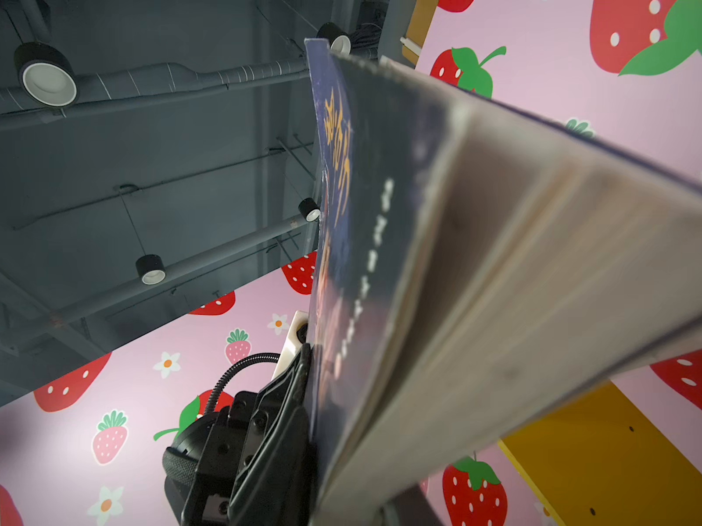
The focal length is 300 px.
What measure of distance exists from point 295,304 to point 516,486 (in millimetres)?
733

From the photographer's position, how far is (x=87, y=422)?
640mm

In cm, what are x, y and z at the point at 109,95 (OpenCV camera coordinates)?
(-116.2, -75.5, 134.7)

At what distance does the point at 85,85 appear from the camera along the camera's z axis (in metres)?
1.273

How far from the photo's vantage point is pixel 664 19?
0.378 metres

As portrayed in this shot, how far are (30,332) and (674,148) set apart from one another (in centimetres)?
318.1

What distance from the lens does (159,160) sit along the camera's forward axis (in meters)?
2.440

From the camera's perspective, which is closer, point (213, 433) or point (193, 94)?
point (213, 433)

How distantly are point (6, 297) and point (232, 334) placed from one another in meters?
2.354

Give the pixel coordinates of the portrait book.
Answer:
(492, 254)

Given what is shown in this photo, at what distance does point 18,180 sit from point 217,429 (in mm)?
2840

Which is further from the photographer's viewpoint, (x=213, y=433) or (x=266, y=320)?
(x=266, y=320)

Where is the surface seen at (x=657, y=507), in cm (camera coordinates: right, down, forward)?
(33.5, 25.2, 34.3)

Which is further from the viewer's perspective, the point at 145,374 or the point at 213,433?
the point at 145,374

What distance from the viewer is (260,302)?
88.1cm

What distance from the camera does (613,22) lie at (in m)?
0.411

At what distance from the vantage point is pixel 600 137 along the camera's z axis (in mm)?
470

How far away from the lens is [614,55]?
16.65 inches
